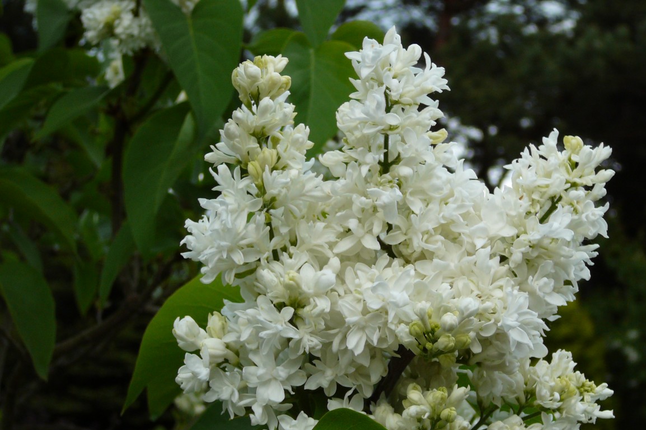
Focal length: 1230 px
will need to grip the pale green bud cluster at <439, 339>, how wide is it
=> 2.1cm
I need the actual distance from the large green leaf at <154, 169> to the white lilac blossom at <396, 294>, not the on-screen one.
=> 24.2cm
